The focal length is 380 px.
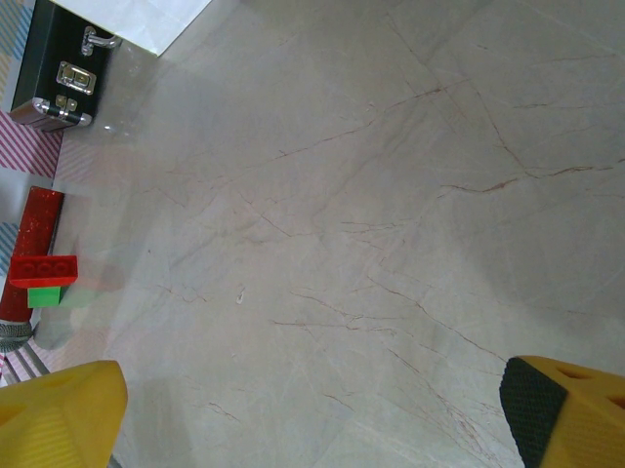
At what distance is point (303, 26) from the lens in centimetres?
24.0

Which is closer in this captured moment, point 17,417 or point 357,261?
point 17,417

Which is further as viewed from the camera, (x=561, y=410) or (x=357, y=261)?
(x=357, y=261)

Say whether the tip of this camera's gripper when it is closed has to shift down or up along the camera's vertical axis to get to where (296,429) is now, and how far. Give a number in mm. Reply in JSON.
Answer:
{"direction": "down", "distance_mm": 64}

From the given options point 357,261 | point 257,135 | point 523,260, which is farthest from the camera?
point 257,135

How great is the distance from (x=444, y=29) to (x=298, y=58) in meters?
0.097

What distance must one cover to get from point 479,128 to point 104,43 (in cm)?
49.4

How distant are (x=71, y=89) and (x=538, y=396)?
561 mm

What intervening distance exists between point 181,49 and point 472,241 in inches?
12.88

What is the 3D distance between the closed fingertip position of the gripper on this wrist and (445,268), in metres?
0.085

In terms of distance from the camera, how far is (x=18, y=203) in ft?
2.066

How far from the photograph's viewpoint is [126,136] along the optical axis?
41.5 cm

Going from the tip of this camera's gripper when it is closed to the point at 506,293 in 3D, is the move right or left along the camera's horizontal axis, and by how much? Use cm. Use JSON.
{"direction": "right", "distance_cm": 7.0}

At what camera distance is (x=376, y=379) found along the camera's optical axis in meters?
0.168

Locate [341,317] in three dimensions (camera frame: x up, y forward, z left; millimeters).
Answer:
(-40, 186, -16)

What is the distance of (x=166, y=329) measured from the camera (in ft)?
0.968

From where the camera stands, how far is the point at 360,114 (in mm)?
197

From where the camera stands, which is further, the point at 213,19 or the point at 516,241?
the point at 213,19

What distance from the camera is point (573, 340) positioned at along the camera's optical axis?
122mm

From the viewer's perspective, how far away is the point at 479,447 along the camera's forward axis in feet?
0.445

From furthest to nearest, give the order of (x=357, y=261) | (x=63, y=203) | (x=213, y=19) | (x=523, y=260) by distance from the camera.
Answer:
1. (x=63, y=203)
2. (x=213, y=19)
3. (x=357, y=261)
4. (x=523, y=260)

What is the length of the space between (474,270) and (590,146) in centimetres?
5.7

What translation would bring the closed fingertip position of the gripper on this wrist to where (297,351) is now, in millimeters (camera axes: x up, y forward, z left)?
(-26, 109, 7)

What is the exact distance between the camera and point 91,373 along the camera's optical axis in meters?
0.082

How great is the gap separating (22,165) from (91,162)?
245 millimetres

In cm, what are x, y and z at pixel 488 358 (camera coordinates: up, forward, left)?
(-4.5, 13.9, -6.6)

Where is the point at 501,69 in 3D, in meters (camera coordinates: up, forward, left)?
(0.066, 0.152, -0.077)
